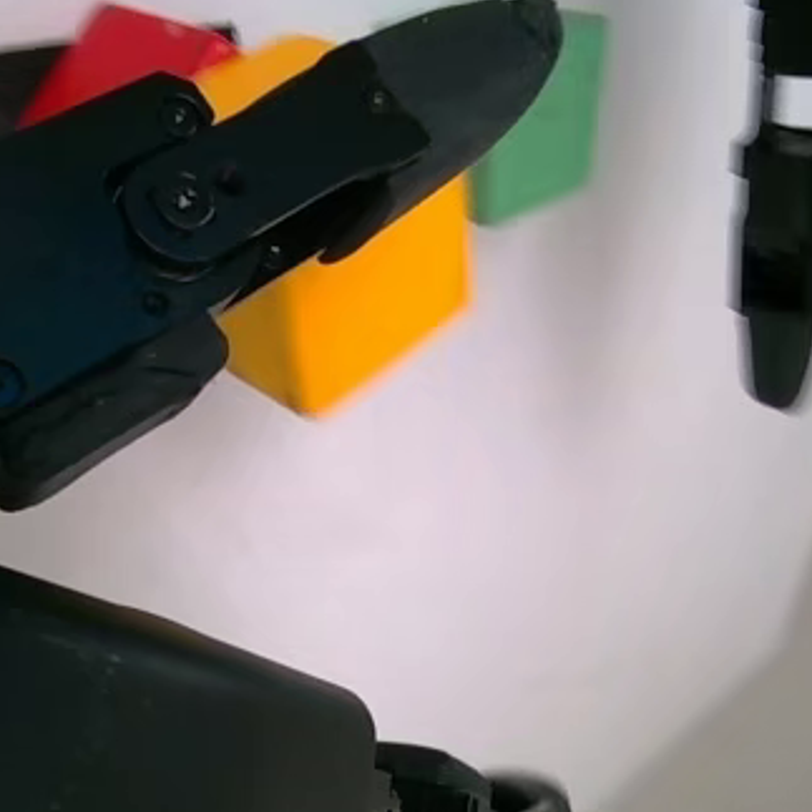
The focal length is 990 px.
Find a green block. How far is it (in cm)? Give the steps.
Position in the image: (541, 159)
Edges: (504, 220), (607, 44)
Apparent size = √((607 − 504)² + (220 − 44)²) = 204 px
Actual size ≈ 5.6 cm
Distance = focal length × actual size ÷ apparent size = 990 × 5.6 ÷ 204 = 27.2 cm
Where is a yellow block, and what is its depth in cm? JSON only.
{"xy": [312, 335], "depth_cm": 17.4}
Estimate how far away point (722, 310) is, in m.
0.53
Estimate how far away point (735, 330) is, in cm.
55.5
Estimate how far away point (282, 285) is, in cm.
16.6
